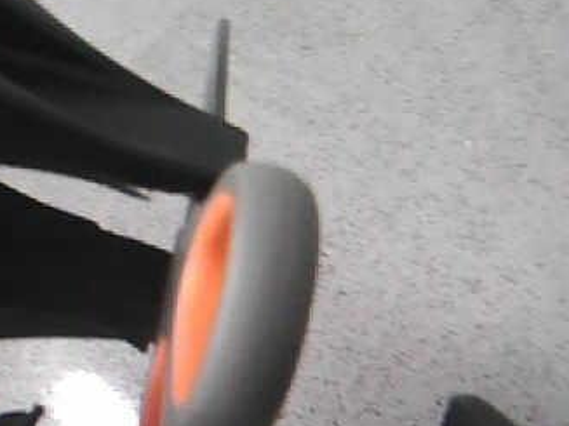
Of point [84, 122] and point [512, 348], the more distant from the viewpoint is point [512, 348].
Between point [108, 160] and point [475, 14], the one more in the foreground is point [108, 160].
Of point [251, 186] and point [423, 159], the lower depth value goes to point [251, 186].
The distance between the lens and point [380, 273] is 44.6 centimetres.
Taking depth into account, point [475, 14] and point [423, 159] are 11.2 centimetres apart.
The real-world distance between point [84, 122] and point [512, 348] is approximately 27.5 centimetres.
